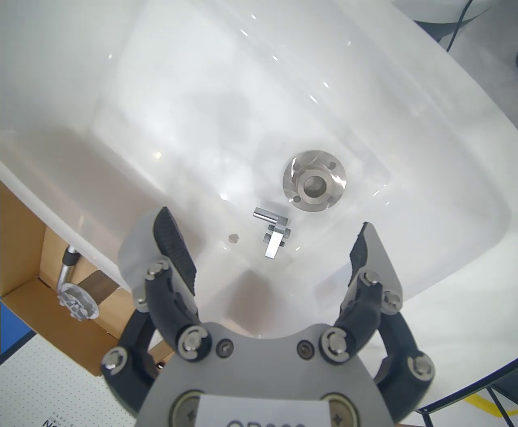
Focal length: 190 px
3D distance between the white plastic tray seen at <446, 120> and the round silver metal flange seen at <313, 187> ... 11.4 centimetres
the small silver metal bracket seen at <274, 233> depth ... 19.3 centimetres
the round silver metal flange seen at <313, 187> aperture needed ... 5.5 centimetres
